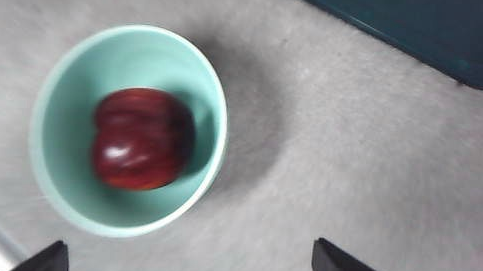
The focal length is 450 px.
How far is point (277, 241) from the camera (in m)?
0.274
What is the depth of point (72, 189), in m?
0.285
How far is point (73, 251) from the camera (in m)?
0.316
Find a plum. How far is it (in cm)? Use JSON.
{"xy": [141, 137], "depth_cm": 25.7}
